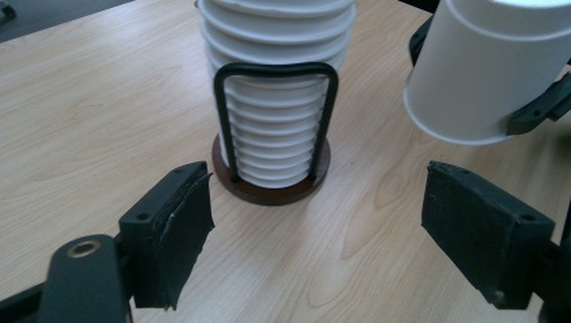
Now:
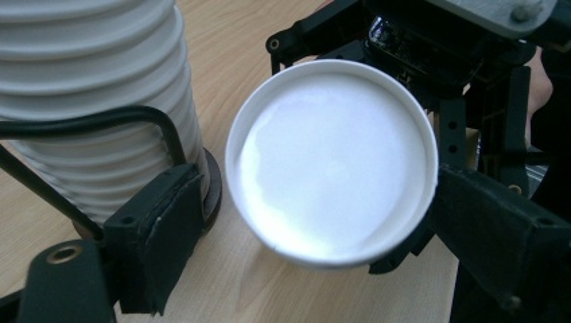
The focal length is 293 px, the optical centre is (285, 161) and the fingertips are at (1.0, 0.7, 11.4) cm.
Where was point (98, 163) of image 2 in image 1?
[276, 105]
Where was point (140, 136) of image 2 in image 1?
[310, 89]
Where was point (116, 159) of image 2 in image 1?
[288, 104]
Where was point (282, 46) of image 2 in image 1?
[420, 37]
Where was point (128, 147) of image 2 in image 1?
[299, 97]
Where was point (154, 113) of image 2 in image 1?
[330, 70]
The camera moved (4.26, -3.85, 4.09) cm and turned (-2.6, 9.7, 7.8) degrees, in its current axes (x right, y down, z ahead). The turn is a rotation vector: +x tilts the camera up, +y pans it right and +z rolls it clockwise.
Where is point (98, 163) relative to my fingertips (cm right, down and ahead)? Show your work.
In image 1: (276, 105)
Lens distortion: small
Without the rotation = (276, 105) rotated by (2.6, -9.7, -7.8) degrees = (217, 95)
Parallax in x = 217 - 98 = 119 px
Pixels from centre = 217 - 285 = -68 px
Depth = (focal length * move right - pixels from centre * move ahead) / parallax = (293 * 4.26 - (-68) * 4.09) / 119 = (1248.18 - (-278.12)) / 119 = 1526.3 / 119 = 12.8 cm
Right of the camera = (x - centre x) * depth / focal length = (98 - 285) * 12.8 / 293 = -8.2 cm
Down from the camera = (y - centre y) * depth / focal length = (163 - 161) * 12.8 / 293 = 0.1 cm
Offset = (right, down, depth) - fingertips = (-8.2, 0.1, 12.8) - (1.0, 0.7, 11.4) = (-9.2, -0.6, 1.4) cm
Between the fingers? no
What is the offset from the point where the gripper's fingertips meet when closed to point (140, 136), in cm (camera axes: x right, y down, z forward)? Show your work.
In image 1: (310, 89)
Lens distortion: small
Without the rotation = (310, 89) rotated by (2.6, -9.7, -7.8) degrees = (249, 75)
Parallax in x = 249 - 140 = 109 px
Pixels from centre = 249 - 285 = -36 px
Depth = (focal length * move right - pixels from centre * move ahead) / parallax = (293 * 4.26 - (-36) * 4.09) / 109 = (1248.18 - (-147.24)) / 109 = 1395.42 / 109 = 12.8 cm
Right of the camera = (x - centre x) * depth / focal length = (140 - 285) * 12.8 / 293 = -6.3 cm
Down from the camera = (y - centre y) * depth / focal length = (136 - 161) * 12.8 / 293 = -1.1 cm
Offset = (right, down, depth) - fingertips = (-6.3, -1.1, 12.8) - (1.0, 0.7, 11.4) = (-7.3, -1.8, 1.4) cm
Between the fingers? no
